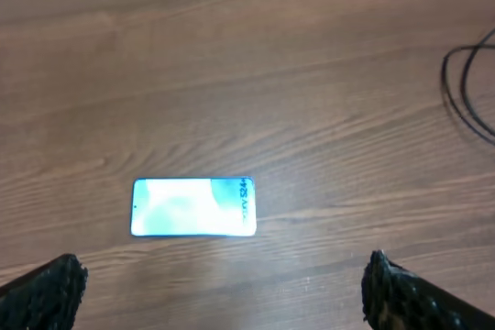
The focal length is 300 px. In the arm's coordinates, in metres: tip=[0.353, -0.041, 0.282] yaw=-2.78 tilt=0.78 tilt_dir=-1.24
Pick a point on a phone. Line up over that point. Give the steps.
Phone: at (194, 208)
Going straight down, the gripper lands at: (217, 266)
Gap right in the image ≈ -0.031 m
Gap up in the image ≈ 0.070 m
Image right, in the arm's axes = (cos(yaw), sin(yaw)) = (cos(-2.78), sin(-2.78)) = (-0.935, -0.354)
Image up, in the arm's axes = (-sin(yaw), cos(yaw)) = (0.354, -0.935)
Move = gap right × image right + gap up × image up = -0.031 × (-0.935, -0.354) + 0.070 × (0.354, -0.935) = (0.054, -0.054) m
Target = tip + move = (0.353, -0.041) + (0.054, -0.054) = (0.407, -0.095) m
Distance to move = √(0.054² + (-0.054)²) = 0.076 m
Lined up before moving (within 0.02 m)? 0.076 ≥ 0.02, so no
